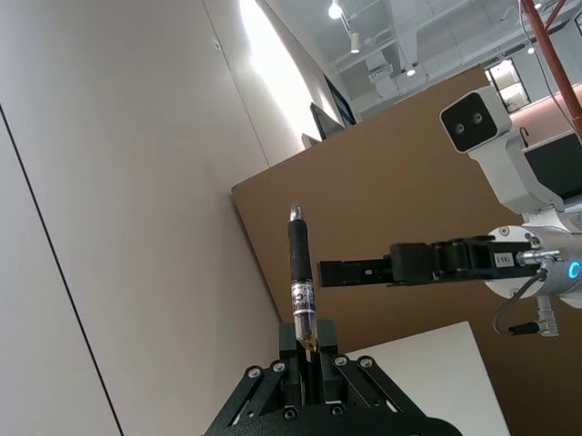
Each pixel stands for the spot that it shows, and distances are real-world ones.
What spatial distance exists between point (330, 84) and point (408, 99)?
10.929 ft

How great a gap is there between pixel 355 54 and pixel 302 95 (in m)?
2.042

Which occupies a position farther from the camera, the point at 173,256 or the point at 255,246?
the point at 255,246

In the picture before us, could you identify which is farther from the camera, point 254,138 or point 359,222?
point 254,138

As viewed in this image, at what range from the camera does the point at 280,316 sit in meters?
1.054

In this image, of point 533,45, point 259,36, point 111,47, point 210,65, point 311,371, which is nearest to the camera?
point 311,371

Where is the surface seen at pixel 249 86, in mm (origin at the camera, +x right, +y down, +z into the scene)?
(-196, -579, 1644)

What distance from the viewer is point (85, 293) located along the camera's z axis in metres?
0.563

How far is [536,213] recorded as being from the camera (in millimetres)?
314

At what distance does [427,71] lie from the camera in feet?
14.782

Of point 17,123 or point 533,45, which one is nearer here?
point 17,123

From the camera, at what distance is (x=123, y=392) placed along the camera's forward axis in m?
0.554

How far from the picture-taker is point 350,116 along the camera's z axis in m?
4.444

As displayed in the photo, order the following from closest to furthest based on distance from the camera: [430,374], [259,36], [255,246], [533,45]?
1. [430,374]
2. [255,246]
3. [259,36]
4. [533,45]

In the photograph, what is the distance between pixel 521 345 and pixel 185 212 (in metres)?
0.840

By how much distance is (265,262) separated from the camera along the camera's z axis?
3.427 feet

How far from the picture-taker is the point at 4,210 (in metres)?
0.503

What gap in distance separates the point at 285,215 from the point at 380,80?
4.096 m

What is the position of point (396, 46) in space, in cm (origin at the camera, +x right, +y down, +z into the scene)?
(128.7, -205.9, 441.6)

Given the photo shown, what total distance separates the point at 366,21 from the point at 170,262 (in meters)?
3.905

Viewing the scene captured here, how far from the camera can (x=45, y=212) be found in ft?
1.822

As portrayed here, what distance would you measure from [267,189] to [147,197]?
35.4 cm

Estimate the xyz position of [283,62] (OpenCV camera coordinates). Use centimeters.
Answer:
(-6.2, -104.4, 247.7)
